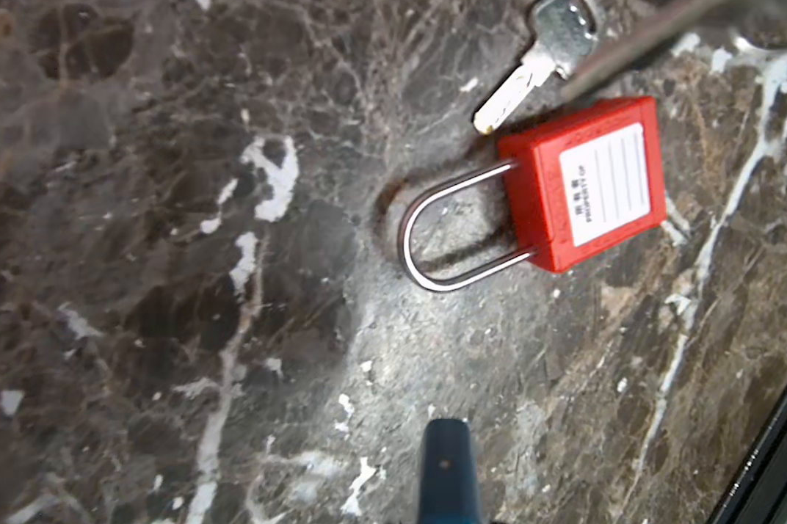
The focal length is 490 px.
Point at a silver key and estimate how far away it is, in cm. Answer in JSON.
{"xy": [564, 16], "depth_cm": 15.1}
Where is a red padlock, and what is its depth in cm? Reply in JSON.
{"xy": [584, 175], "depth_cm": 14.5}
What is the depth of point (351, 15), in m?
0.128
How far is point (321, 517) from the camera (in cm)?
15.7
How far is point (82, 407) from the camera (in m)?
0.124
